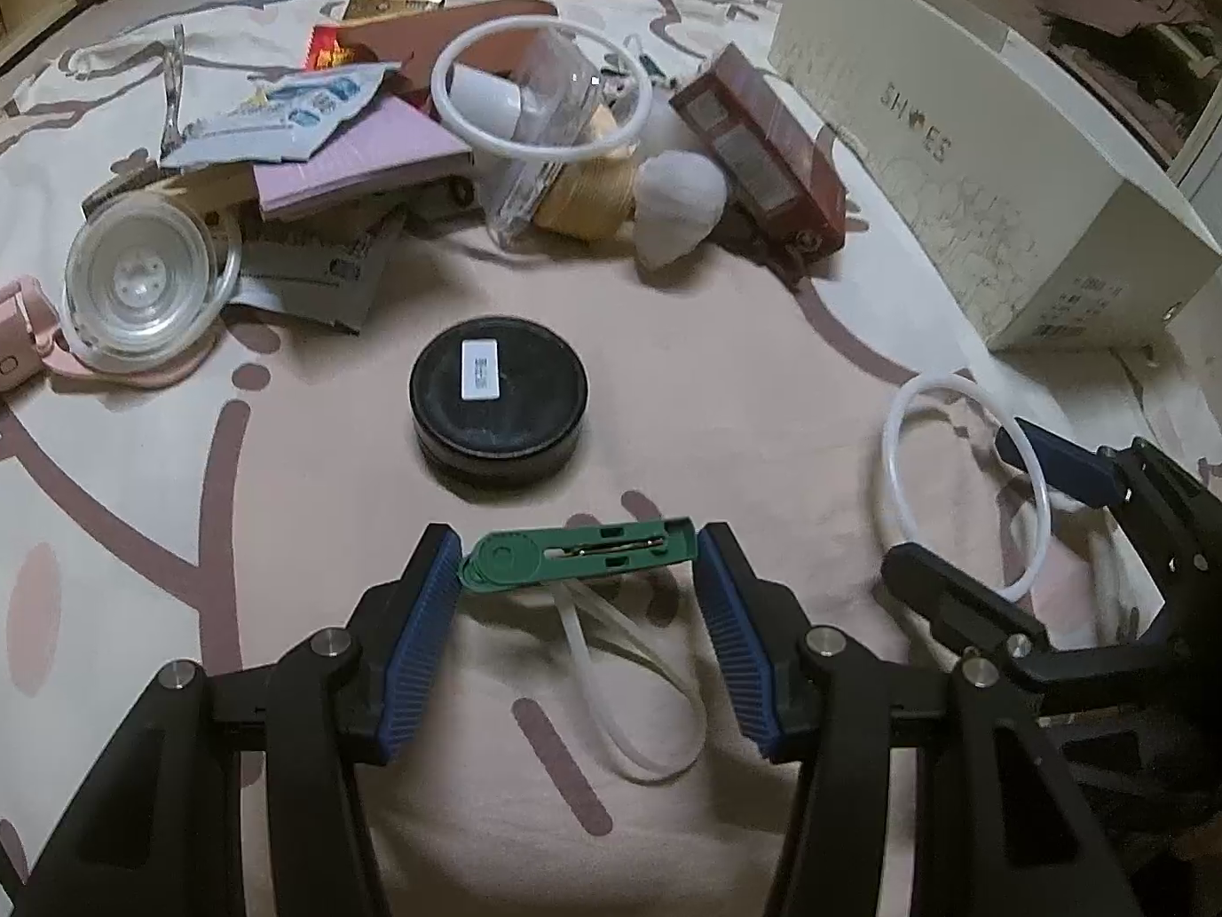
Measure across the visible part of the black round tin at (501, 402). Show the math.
Physical span ≈ 4.7 cm
Edge pixels: (408, 389), (585, 414)
Span in pixels = √((585 − 408)² + (414 − 389)²) = 179 px
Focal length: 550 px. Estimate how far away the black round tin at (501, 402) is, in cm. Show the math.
Distance from the camera = focal length × physical span ÷ span in pixels = 550 × 4.7 ÷ 179 = 14.4 cm
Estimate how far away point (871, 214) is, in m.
0.24
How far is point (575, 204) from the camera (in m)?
0.18
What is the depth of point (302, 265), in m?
0.17
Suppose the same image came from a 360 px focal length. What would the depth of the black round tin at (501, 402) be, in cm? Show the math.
Distance from the camera = focal length × physical span ÷ span in pixels = 360 × 4.7 ÷ 179 = 9.5 cm
